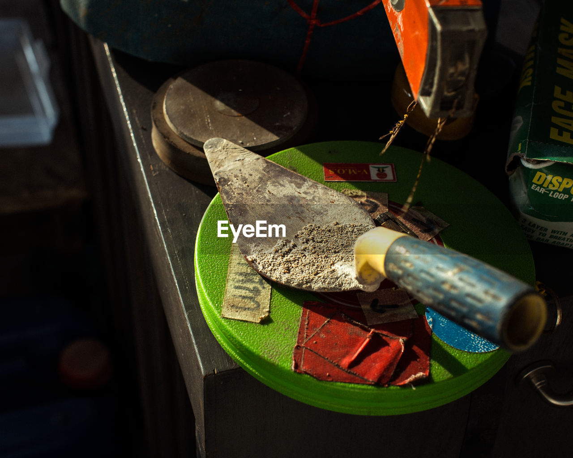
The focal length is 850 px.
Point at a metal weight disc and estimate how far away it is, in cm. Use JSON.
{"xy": [228, 112], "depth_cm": 79.4}
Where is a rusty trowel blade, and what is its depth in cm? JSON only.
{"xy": [275, 205], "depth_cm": 69.3}
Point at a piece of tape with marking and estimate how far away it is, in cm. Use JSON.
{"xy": [245, 290], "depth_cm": 66.1}
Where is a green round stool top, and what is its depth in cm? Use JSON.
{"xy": [286, 304], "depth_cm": 65.7}
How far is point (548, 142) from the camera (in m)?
0.706
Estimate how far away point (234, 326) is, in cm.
64.3
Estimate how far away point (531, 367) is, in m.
0.736
